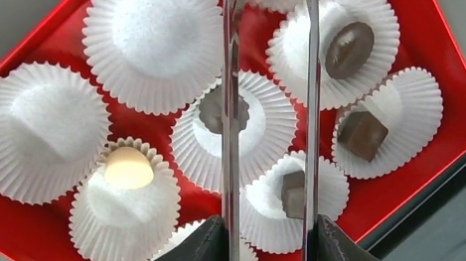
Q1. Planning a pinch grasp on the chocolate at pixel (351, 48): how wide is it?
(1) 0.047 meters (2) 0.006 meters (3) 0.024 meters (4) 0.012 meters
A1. 3

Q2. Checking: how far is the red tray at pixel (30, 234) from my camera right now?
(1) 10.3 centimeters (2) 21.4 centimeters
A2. 2

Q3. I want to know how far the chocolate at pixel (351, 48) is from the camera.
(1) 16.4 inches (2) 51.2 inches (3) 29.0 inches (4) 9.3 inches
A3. 4

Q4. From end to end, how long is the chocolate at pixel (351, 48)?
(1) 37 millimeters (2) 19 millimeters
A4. 1

